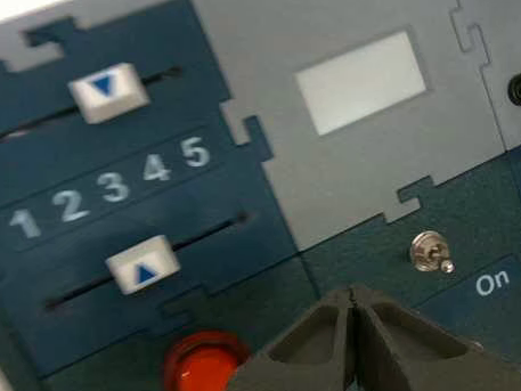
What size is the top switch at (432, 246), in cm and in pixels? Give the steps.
Actual span: about 1.7 cm
Opposite edges: (432, 230), (432, 271)
Span in pixels = 271 - 230 = 41 px
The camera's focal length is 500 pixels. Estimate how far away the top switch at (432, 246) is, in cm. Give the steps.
Depth = focal length * actual span / span in pixels = 500 * 1.7 / 41 = 20.7 cm
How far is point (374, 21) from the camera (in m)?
0.19
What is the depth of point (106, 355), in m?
0.17
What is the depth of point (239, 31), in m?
0.17
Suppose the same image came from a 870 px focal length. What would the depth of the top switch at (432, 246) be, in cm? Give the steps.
Depth = focal length * actual span / span in pixels = 870 * 1.7 / 41 = 36.1 cm
